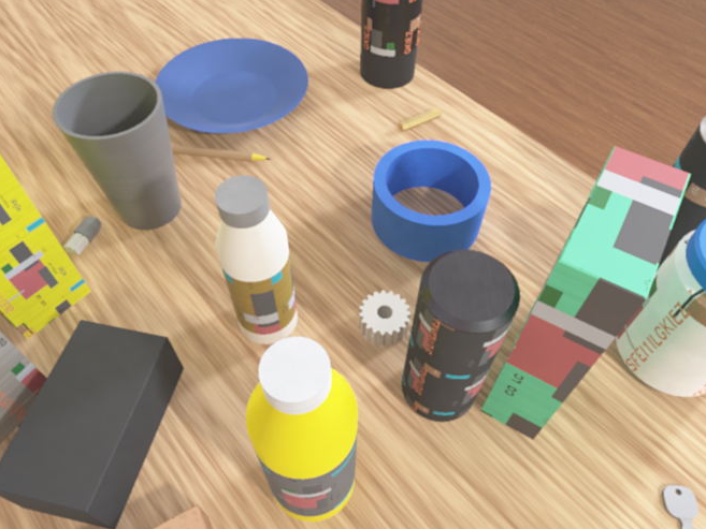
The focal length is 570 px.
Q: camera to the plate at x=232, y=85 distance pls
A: 0.600 metres
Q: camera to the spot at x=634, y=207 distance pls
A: 0.269 metres
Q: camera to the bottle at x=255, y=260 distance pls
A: 0.344 metres
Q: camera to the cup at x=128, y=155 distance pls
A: 0.411 metres
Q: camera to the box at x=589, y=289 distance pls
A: 0.253 metres
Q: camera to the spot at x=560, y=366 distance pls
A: 0.307 metres
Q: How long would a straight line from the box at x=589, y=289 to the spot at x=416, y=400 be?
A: 0.161 metres
